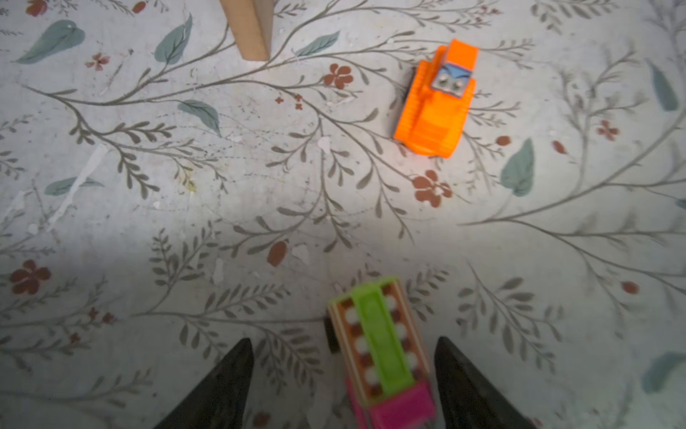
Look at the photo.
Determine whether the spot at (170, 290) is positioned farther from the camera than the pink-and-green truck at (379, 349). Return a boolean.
true

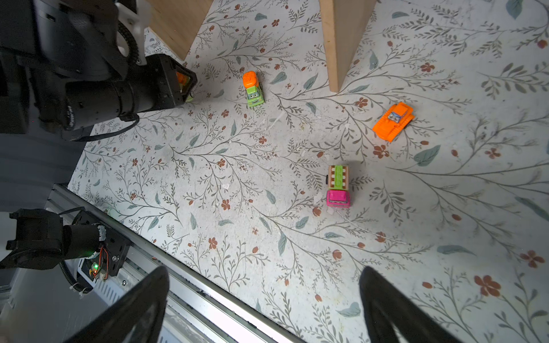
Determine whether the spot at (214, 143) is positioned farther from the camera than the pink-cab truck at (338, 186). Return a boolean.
true

